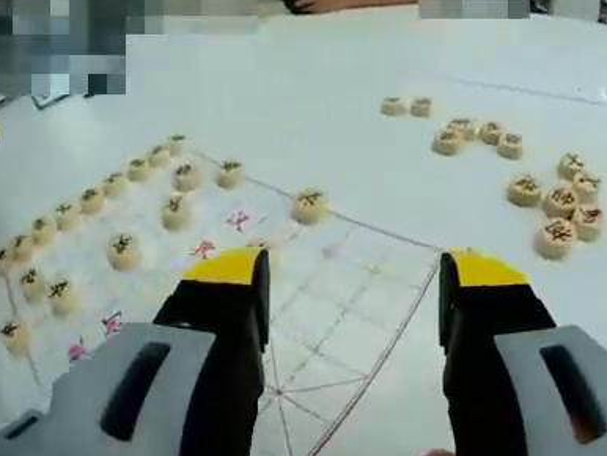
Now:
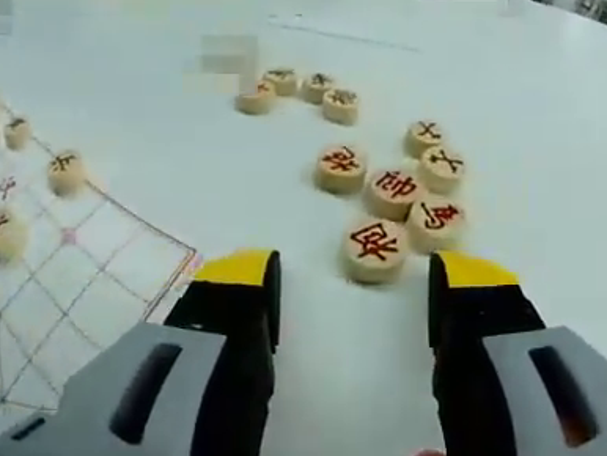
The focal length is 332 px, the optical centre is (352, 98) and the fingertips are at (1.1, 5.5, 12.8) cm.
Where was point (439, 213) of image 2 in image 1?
[590, 213]
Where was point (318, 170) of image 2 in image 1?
[512, 192]
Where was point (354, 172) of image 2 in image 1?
[536, 191]
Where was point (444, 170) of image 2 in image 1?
[589, 187]
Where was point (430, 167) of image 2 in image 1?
[579, 186]
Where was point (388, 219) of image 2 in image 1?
[561, 218]
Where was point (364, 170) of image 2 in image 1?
[540, 190]
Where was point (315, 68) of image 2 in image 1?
[480, 115]
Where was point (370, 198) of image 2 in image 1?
[547, 207]
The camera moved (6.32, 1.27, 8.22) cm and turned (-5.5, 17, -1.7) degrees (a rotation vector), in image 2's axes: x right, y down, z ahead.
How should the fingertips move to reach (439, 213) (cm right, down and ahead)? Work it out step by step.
In image 1: (590, 213)
Lens distortion: too large to triangulate
Depth ≈ 13.5 cm
Right of the camera ≈ 3.8 cm
Down from the camera ≈ 5.0 cm
Offset = (right, down, depth) - fingertips = (3.8, 5.0, 13.5) - (1.1, 5.5, 12.8) = (2.7, -0.5, 0.7) cm
Between the fingers? maybe
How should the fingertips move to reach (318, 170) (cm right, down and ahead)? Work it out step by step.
In image 1: (512, 192)
Lens distortion: too large to triangulate
Depth ≈ 15.9 cm
Right of the camera = (x - centre x) × depth / focal length = (318 - 352) × 15.9 / 332 = -1.6 cm
Down from the camera = (y - centre y) × depth / focal length = (170 - 98) × 15.9 / 332 = 3.4 cm
Offset = (right, down, depth) - fingertips = (-1.6, 3.4, 15.9) - (1.1, 5.5, 12.8) = (-2.7, -2.1, 3.1) cm
Between the fingers? no
